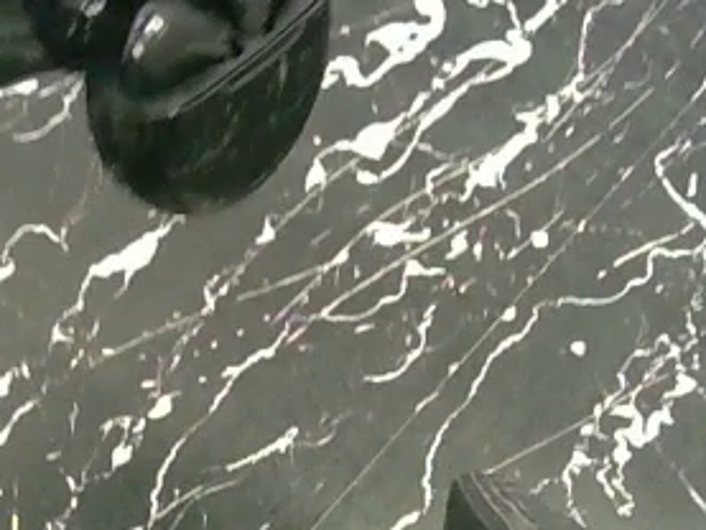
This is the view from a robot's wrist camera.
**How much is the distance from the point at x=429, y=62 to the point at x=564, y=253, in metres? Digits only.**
0.11

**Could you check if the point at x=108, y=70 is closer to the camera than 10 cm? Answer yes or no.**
no

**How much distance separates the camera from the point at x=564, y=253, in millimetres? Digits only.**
382

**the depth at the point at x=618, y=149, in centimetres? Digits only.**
41

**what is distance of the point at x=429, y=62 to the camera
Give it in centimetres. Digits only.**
44

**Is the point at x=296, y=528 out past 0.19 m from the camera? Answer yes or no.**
yes

